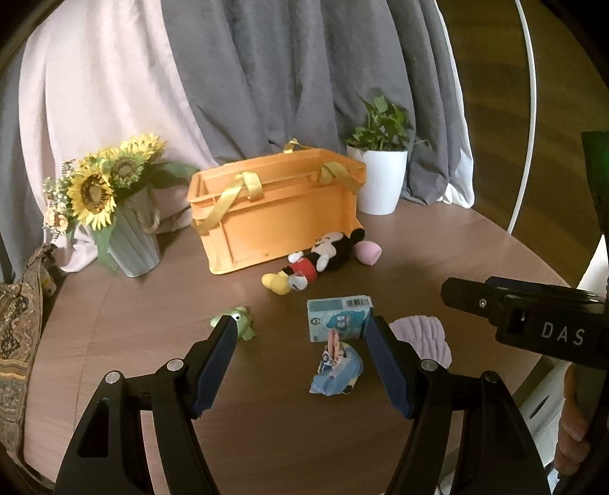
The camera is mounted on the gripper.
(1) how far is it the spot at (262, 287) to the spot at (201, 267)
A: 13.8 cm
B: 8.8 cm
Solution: A: 13.8 cm
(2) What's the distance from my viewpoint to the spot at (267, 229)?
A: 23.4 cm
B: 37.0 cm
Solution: B: 37.0 cm
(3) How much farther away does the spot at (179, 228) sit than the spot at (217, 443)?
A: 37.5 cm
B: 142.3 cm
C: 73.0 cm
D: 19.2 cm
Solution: A: 37.5 cm
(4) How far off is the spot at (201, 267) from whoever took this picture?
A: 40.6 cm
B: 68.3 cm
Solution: A: 40.6 cm
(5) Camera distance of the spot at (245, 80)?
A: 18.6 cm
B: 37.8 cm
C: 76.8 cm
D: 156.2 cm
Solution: B: 37.8 cm
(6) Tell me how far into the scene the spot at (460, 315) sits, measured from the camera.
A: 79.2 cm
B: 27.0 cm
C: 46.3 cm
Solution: B: 27.0 cm
